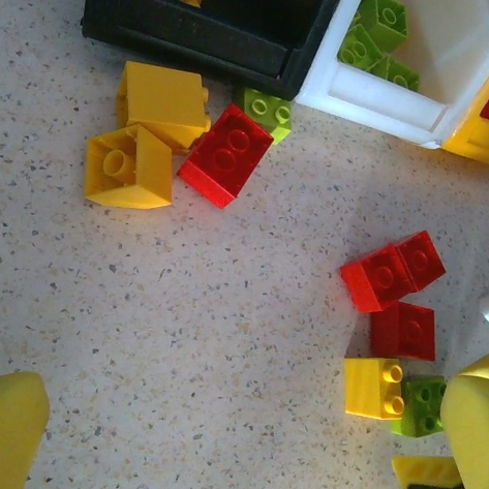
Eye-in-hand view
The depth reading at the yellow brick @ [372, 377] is 22.0 cm.
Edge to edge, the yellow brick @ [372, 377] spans 3.0 cm.
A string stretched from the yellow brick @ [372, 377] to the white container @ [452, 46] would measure 22.9 cm.
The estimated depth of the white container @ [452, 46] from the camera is 27.4 cm.
